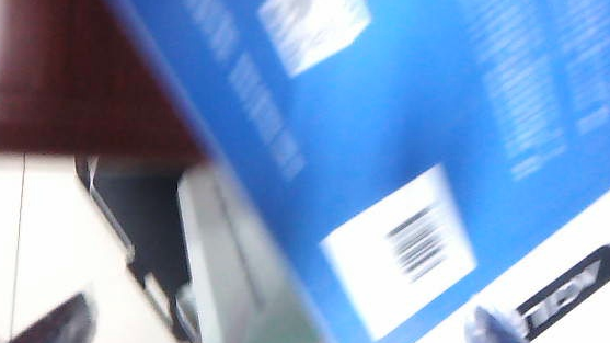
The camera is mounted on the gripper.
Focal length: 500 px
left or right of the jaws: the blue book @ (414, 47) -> right
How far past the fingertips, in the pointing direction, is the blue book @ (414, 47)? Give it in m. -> 0.070m
